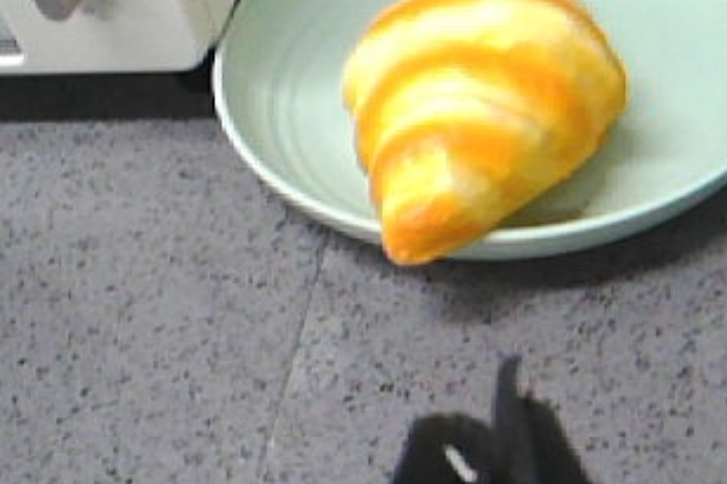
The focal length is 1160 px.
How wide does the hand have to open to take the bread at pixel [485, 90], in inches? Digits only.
3.0
